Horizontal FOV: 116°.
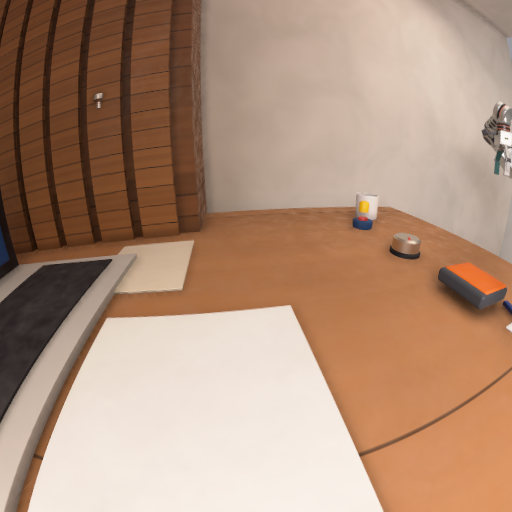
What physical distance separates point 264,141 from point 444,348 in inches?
44.84

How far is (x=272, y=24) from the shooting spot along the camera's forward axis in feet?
2.948

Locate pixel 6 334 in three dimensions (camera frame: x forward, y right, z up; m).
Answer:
(0.263, -0.424, -0.133)

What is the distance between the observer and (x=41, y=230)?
68.8cm

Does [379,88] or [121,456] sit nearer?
[121,456]

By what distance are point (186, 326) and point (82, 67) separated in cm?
88.2

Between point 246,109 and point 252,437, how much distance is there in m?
1.243

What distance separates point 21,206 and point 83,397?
0.866 meters

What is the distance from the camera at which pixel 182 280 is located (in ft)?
1.607

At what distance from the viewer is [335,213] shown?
1008 millimetres

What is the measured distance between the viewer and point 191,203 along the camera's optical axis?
0.773 meters

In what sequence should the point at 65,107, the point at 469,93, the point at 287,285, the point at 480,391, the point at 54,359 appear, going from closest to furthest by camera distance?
the point at 480,391 → the point at 54,359 → the point at 287,285 → the point at 65,107 → the point at 469,93

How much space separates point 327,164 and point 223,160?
54.0 centimetres

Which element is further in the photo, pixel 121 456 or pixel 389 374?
pixel 389 374

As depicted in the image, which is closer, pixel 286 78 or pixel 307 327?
pixel 307 327

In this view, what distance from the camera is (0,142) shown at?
523mm

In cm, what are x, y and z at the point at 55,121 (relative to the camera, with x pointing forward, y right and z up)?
(56.1, -66.1, 44.3)

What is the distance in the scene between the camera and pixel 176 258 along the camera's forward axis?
0.594m

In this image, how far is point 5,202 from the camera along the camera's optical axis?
2.013 ft

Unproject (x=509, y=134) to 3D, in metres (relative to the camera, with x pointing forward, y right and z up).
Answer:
(0.525, 0.962, 0.461)

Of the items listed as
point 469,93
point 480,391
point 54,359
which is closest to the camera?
point 480,391

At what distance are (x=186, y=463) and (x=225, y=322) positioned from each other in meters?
0.216

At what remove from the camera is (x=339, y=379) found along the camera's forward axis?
0.261 metres
